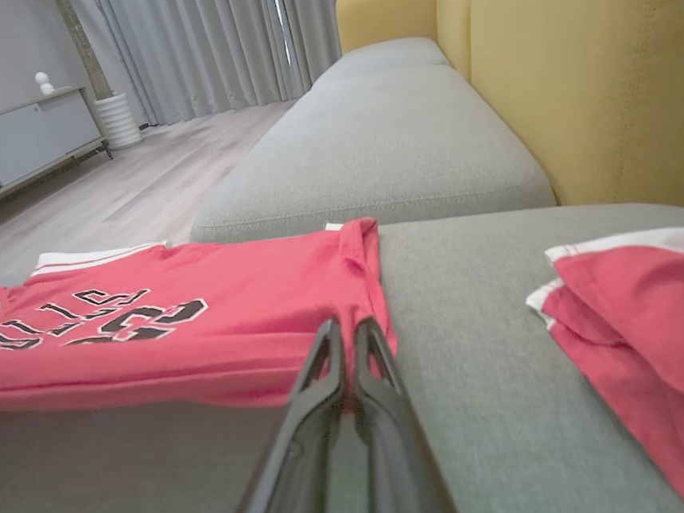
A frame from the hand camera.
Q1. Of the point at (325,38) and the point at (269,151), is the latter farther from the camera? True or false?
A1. false

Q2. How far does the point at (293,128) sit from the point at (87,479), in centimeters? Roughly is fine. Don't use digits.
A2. eighty centimetres

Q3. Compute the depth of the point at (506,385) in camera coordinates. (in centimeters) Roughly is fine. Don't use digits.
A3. twenty centimetres

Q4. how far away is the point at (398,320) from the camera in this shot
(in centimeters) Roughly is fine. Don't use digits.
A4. twenty-six centimetres

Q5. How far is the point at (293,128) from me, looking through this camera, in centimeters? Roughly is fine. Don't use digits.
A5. eighty-eight centimetres

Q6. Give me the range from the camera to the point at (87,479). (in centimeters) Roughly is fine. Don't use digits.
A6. nineteen centimetres

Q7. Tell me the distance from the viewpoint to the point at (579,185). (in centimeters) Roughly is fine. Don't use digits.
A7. fifty-one centimetres

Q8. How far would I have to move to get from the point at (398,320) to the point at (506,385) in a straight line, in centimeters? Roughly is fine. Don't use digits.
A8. eight centimetres

